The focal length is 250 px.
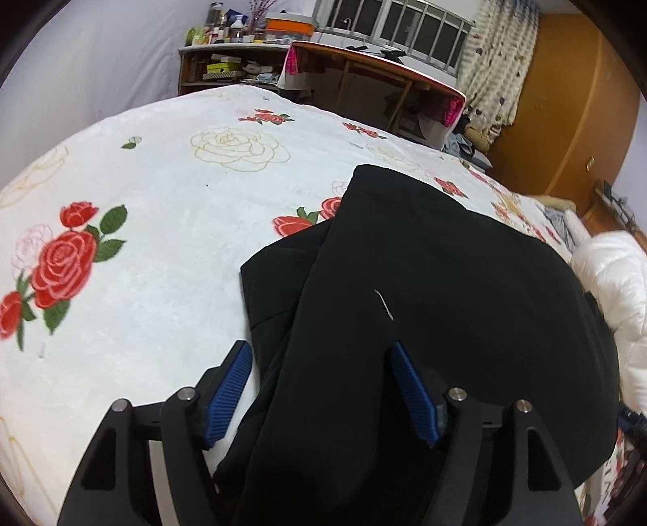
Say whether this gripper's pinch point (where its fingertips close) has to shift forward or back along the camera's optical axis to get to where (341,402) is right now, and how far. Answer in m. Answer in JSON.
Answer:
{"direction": "back", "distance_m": 0.035}

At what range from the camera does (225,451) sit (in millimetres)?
108

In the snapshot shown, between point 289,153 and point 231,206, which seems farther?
point 289,153

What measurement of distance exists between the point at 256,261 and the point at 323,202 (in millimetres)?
165

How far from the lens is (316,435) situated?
0.085m

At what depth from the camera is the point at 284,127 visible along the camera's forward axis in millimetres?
508

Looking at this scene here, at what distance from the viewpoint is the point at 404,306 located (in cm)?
13.8

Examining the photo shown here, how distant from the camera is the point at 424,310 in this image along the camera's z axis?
0.139 m

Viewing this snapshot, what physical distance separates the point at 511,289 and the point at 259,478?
22.0 cm

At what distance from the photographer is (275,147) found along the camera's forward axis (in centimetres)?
40.3

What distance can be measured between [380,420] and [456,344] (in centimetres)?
6.9

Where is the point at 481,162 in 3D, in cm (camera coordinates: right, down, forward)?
(98.4, -70.6, 115.8)

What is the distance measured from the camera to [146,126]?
31.0 centimetres

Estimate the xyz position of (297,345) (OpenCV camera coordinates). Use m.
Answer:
(-0.010, 0.030, 0.109)

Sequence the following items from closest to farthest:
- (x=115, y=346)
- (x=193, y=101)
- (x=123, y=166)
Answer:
(x=115, y=346), (x=123, y=166), (x=193, y=101)

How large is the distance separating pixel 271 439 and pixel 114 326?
0.141 m

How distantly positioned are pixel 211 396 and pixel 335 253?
0.106 metres

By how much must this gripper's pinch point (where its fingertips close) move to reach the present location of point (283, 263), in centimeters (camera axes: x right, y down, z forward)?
(-2.4, -4.5, 3.7)

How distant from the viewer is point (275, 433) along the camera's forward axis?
0.273 feet

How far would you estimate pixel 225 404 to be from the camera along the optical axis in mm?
75

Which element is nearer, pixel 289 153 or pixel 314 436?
pixel 314 436

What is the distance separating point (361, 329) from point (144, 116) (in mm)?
554

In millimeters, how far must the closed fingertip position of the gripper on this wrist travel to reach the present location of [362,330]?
25

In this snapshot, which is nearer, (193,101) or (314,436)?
(314,436)

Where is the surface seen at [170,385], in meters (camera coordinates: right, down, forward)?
(-0.093, 0.067, 0.125)

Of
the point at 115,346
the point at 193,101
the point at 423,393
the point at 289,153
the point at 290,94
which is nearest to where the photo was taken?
the point at 423,393

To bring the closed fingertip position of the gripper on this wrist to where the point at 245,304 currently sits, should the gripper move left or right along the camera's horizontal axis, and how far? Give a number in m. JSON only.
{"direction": "left", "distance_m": 0.056}
